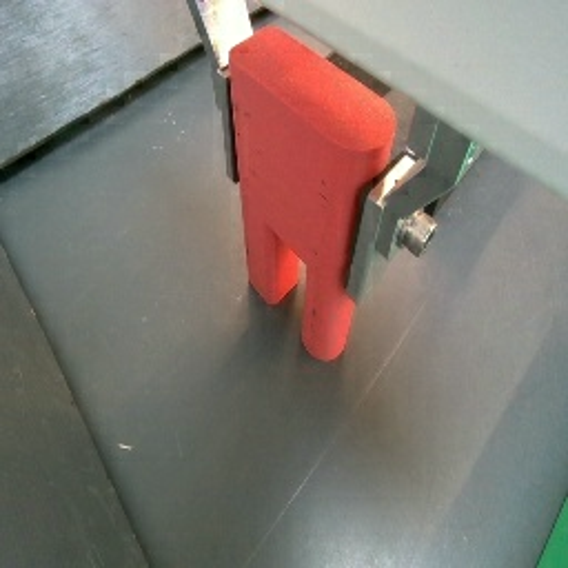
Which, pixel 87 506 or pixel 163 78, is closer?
pixel 87 506

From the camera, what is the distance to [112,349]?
184mm

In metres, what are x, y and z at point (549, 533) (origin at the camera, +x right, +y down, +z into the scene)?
(0.113, 0.077, 0.144)

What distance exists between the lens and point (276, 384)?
17.5 cm

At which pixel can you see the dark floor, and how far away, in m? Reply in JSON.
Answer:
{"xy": [200, 444], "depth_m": 0.162}

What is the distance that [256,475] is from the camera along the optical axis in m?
0.156

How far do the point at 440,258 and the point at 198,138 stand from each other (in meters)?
0.181

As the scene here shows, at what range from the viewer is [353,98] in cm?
11.5

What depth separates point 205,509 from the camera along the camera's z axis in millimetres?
150

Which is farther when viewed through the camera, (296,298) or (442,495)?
(296,298)

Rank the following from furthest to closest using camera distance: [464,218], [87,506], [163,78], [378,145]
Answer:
[163,78] > [464,218] > [87,506] > [378,145]

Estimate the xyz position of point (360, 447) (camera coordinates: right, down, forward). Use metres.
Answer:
(0.039, 0.056, 0.161)

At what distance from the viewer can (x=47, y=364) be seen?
6.61 inches

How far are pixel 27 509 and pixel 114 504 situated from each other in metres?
0.030

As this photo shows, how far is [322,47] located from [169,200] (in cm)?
18.6

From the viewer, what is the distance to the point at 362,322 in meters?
0.190

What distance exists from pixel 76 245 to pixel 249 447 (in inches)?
5.78

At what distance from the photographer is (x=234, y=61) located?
128mm
